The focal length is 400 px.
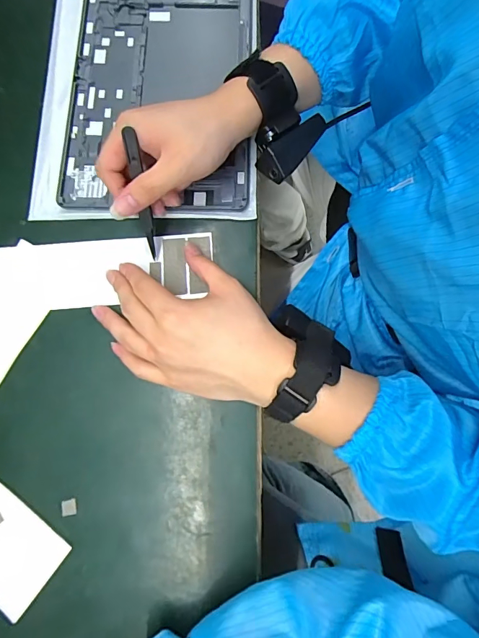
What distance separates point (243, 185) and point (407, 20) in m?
0.179

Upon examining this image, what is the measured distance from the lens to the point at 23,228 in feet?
1.185

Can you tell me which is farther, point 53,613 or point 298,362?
point 53,613

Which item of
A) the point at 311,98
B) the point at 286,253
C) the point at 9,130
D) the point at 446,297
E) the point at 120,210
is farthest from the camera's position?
the point at 286,253

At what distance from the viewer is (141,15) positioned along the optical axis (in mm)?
367

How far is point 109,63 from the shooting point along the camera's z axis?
36.9cm

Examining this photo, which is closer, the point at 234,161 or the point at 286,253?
the point at 234,161

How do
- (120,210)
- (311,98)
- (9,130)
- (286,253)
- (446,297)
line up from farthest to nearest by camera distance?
(286,253) → (9,130) → (311,98) → (120,210) → (446,297)

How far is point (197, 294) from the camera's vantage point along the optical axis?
0.353 m

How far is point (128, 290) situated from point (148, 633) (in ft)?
0.792

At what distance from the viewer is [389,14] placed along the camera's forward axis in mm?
277

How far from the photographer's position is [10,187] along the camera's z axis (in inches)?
14.63

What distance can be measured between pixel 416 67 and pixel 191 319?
235 mm

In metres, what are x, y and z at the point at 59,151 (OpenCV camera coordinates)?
(-0.165, -0.157, 0.362)

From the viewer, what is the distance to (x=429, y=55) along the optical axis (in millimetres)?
216

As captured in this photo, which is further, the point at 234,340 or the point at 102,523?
the point at 102,523

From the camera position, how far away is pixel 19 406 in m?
0.359

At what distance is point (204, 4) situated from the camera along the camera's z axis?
369mm

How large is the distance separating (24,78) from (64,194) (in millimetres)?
135

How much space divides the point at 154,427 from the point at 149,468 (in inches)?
1.17

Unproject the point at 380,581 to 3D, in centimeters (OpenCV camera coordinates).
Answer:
(9.5, 16.8, 29.9)

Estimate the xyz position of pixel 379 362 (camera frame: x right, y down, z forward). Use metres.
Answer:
(0.151, 0.042, 0.438)

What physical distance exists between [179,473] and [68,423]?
0.097 metres
